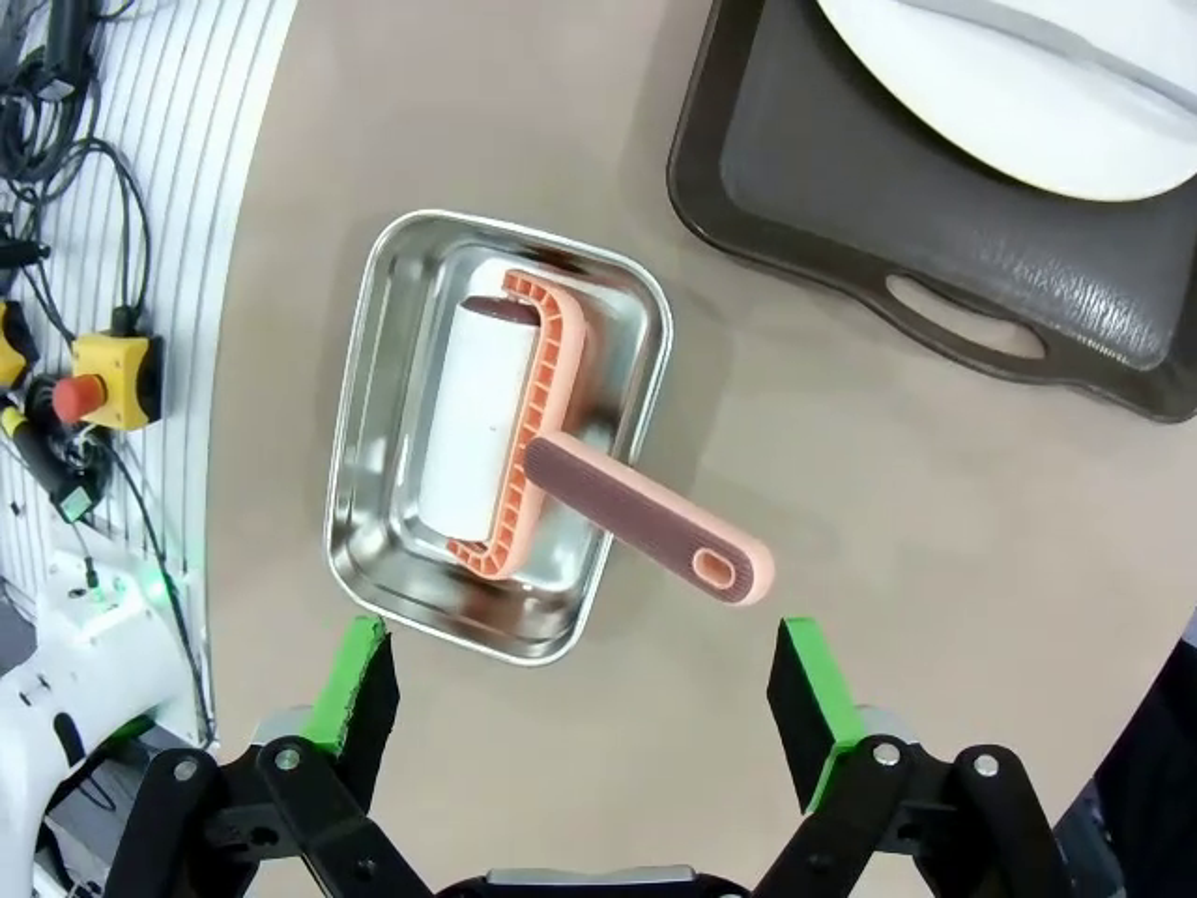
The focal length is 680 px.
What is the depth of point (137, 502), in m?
0.57
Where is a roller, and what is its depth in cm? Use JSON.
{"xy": [500, 449], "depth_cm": 28.2}
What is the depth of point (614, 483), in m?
0.25
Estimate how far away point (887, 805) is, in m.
0.08
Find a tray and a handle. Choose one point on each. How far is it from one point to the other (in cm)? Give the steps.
Tray: at (805, 173), depth ~ 27.0 cm
Handle: at (646, 515), depth ~ 23.7 cm
Gap across the image ~ 16.3 cm
Depth gap = 27.0 - 23.7 = 3.3 cm
Total distance = sqrt(gap across the image**2 + depth gap**2) = sqrt(16.3**2 + 3.3**2) = 16.6 cm
